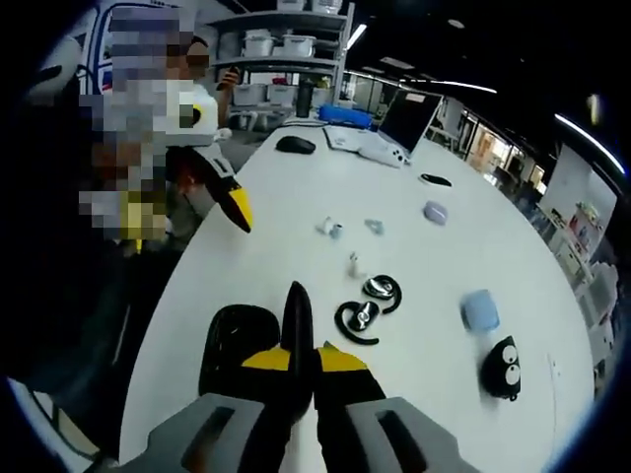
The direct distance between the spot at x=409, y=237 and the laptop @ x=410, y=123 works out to 50.0 centimeters.
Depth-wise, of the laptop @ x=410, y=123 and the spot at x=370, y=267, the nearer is the spot at x=370, y=267.
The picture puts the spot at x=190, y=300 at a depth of 17.3 centimeters.
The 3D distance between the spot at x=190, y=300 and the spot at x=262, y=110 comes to 207.8 centimeters.
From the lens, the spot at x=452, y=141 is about 408.2 centimeters away.
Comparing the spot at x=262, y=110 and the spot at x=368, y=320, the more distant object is the spot at x=262, y=110.
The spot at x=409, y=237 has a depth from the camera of 28.2 centimeters.
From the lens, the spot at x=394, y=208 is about 33.9 centimeters away.
